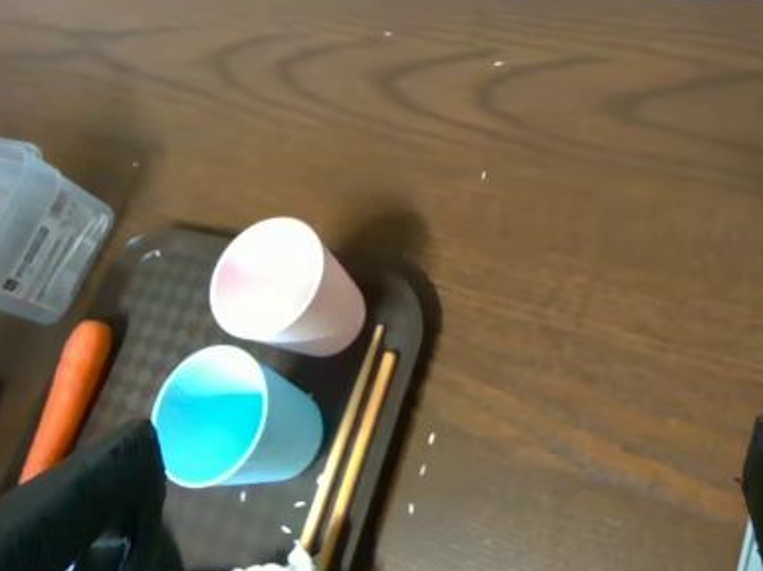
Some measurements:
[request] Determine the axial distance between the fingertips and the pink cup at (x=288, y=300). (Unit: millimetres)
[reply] 279 millimetres
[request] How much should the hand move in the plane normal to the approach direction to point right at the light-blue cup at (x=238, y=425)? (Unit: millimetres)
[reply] 141 millimetres left and 206 millimetres down
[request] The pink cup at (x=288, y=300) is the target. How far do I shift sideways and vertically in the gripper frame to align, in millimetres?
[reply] 110 millimetres left and 133 millimetres down
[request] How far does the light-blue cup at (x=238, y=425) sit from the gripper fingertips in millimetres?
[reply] 351 millimetres
